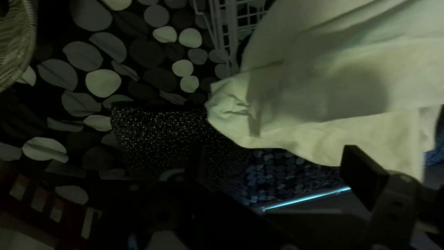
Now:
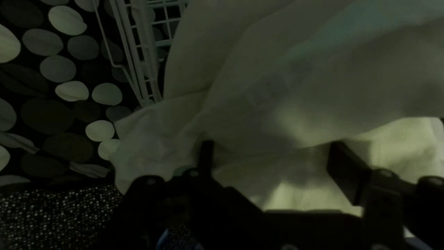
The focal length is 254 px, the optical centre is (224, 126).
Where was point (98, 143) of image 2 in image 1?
[181, 77]
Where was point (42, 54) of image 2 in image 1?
[146, 4]
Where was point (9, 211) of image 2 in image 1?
[121, 119]
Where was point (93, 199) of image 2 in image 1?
[175, 120]
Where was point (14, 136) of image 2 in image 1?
[124, 67]
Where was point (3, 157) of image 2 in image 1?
[117, 81]
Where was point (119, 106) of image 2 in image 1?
[198, 49]
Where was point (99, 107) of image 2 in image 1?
[183, 49]
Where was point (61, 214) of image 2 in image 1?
[154, 127]
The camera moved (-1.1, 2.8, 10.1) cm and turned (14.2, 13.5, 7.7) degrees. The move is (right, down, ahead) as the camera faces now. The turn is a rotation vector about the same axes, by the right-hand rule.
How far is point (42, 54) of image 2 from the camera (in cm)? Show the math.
Match in image 1: (146, 4)
Lens distortion: small
Without the rotation = (146, 4) rotated by (-14.2, -13.5, -7.7) degrees = (71, 81)
Disparity in x = 71 - 42 = 29 px
Pixels from centre = 71 - 224 = -153 px
Depth = (focal length * move right - pixels from centre * move ahead) / disparity = (254 * (-1.1) - (-153) * 10.1) / 29 = (-279.4 - (-1545.3)) / 29 = 1265.9 / 29 = 43.7 cm
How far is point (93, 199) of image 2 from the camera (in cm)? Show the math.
Match in image 1: (175, 120)
Lens distortion: small
Without the rotation = (175, 120) rotated by (-14.2, -13.5, -7.7) degrees = (110, 198)
Disparity in x = 110 - 93 = 17 px
Pixels from centre = 110 - 224 = -114 px
Depth = (focal length * move right - pixels from centre * move ahead) / disparity = (254 * (-1.1) - (-114) * 10.1) / 17 = (-279.4 - (-1151.4)) / 17 = 872 / 17 = 51.3 cm
